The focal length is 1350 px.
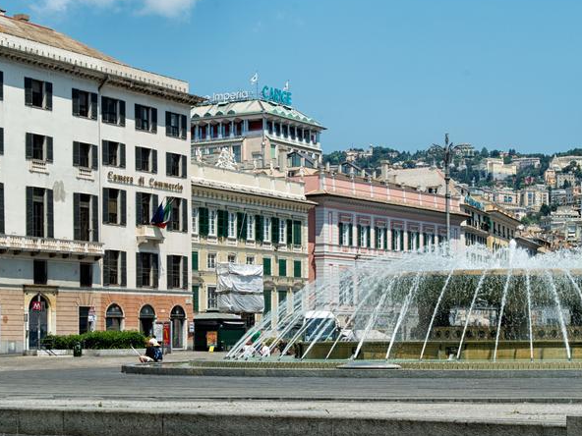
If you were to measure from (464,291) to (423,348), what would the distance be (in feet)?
10.8

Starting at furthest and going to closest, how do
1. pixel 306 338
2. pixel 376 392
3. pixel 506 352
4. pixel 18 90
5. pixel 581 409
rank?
1. pixel 18 90
2. pixel 306 338
3. pixel 506 352
4. pixel 376 392
5. pixel 581 409

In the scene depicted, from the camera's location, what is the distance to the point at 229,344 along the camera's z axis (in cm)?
6923

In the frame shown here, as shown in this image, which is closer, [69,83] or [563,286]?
[563,286]

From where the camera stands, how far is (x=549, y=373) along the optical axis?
2950 cm

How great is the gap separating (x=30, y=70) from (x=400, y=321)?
3355cm

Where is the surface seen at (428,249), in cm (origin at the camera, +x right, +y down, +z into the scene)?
(485, 113, 4759)

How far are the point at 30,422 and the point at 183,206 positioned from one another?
2448 inches

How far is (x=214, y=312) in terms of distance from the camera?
77.0 metres

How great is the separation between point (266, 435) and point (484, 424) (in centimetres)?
248

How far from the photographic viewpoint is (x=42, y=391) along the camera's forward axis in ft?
89.8

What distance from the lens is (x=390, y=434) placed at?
13.5 meters

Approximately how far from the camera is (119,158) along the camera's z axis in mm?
72927

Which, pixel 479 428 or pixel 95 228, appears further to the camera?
pixel 95 228

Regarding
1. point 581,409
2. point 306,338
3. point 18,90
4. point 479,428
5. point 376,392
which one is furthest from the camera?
point 18,90

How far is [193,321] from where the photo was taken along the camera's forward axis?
254ft

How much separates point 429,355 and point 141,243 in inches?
1608

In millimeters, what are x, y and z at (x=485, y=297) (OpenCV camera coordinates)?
(5440, 2220, 37683)

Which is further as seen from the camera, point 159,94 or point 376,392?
point 159,94

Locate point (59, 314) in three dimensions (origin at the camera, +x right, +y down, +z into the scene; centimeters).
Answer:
(-1157, 485, 6830)

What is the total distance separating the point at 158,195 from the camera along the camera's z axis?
7599cm

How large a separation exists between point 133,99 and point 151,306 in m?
11.5

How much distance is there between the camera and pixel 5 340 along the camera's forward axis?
64453mm
